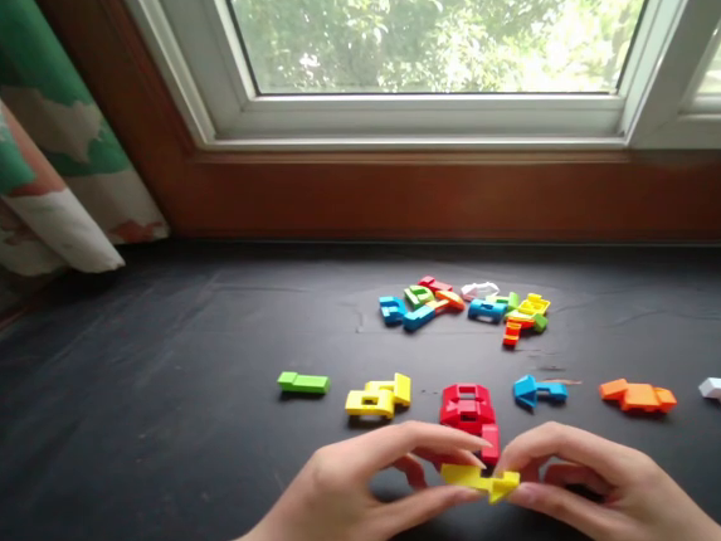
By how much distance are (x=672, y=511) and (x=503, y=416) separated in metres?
0.143

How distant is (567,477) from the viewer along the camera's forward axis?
0.650 ft

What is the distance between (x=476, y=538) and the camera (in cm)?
18.1

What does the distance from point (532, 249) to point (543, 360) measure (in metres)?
0.277

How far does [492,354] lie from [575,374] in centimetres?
7.7

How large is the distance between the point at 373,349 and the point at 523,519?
21.6 cm

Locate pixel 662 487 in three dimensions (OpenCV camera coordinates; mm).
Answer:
(143, 135, 143)

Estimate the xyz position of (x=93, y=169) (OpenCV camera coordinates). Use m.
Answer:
(-0.289, -0.140, 0.538)

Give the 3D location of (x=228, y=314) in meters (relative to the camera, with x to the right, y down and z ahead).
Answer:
(-0.136, 0.065, 0.442)

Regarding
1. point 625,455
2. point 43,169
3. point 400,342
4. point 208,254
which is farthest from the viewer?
point 208,254

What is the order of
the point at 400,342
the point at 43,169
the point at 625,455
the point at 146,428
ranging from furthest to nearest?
the point at 43,169
the point at 400,342
the point at 146,428
the point at 625,455

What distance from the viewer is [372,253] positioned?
0.581 metres

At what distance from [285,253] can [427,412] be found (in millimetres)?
387

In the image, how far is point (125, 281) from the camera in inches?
21.45

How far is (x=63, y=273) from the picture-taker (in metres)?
0.555

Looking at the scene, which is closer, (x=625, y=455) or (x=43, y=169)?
(x=625, y=455)

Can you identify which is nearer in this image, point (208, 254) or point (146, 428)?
point (146, 428)

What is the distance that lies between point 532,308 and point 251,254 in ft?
1.313

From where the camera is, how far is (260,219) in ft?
2.024

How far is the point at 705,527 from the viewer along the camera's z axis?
0.430ft

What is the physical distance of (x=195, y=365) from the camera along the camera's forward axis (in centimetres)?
36.8

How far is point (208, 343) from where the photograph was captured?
0.398 m

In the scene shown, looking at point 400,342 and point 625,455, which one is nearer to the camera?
point 625,455
